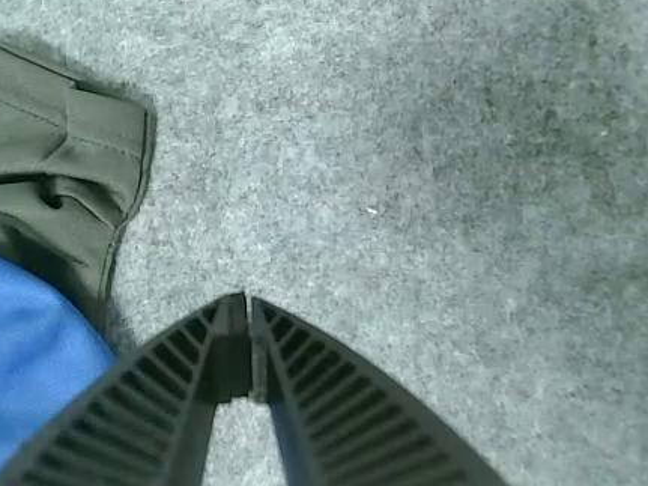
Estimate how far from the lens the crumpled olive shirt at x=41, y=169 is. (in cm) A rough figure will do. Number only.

22

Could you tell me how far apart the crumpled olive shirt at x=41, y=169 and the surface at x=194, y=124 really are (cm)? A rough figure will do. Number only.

5

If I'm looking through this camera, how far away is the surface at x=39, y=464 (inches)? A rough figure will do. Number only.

3

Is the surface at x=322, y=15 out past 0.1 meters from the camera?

yes

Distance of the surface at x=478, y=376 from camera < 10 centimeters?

no

